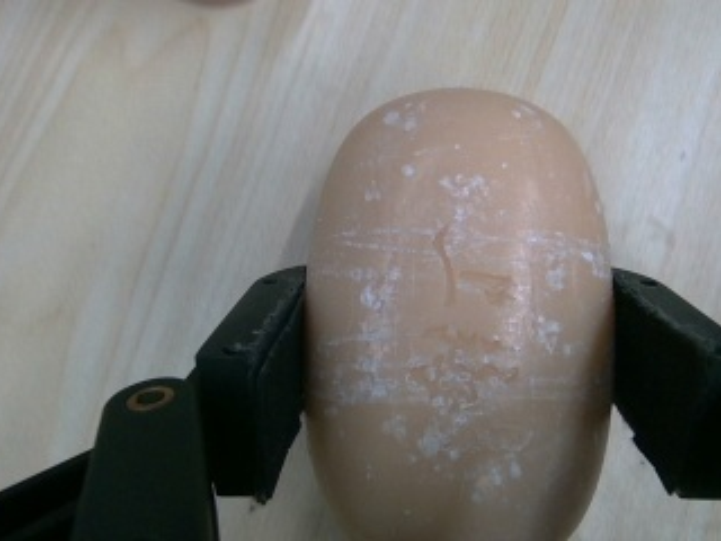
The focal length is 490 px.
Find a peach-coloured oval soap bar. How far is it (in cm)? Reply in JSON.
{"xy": [460, 273], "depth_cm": 7.5}
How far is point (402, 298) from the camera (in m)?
0.075
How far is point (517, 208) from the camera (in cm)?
7.8
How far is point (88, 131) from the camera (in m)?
0.124
